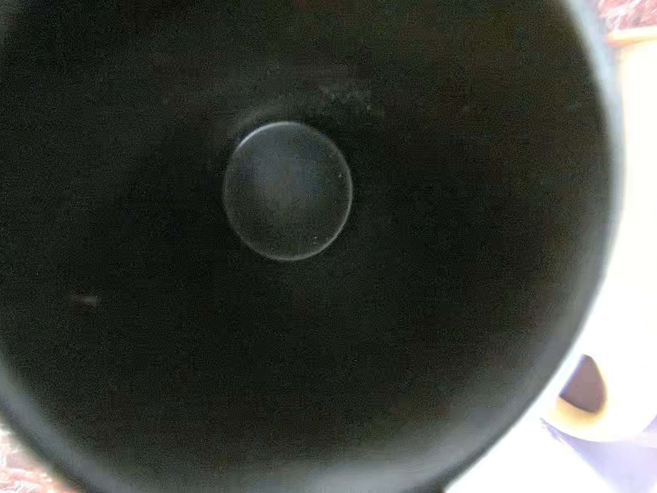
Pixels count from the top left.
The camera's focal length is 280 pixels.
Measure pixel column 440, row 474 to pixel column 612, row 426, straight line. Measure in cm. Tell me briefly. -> 11.2 cm
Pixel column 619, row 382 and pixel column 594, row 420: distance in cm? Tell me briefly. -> Around 1.9 cm, point to point.
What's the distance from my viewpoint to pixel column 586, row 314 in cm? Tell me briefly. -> 4.9 cm from the camera.
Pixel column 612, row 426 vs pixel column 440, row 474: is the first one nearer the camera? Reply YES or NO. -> NO
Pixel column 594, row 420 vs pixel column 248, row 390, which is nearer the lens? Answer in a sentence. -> It's pixel column 248, row 390.
